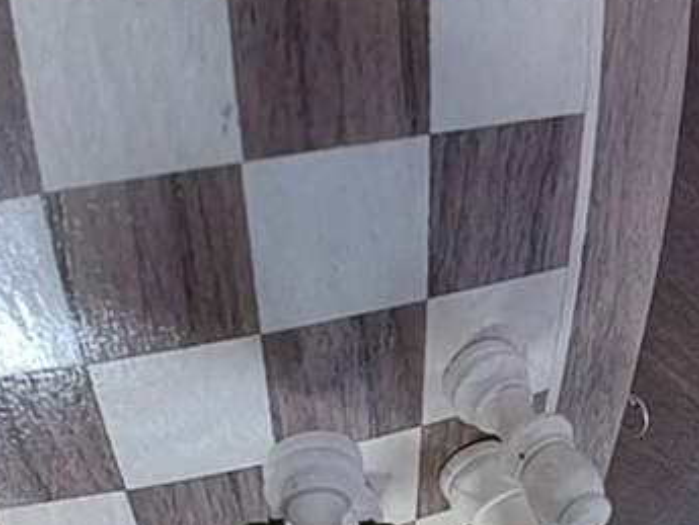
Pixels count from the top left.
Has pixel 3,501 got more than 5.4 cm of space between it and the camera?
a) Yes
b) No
a
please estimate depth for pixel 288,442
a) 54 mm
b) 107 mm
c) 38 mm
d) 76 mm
b
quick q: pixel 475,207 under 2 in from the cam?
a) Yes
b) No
b
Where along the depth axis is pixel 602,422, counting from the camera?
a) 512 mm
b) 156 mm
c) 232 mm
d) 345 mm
b
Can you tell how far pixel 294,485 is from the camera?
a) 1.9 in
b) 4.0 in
b
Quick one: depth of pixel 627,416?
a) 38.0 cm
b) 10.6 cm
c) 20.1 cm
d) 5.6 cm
c
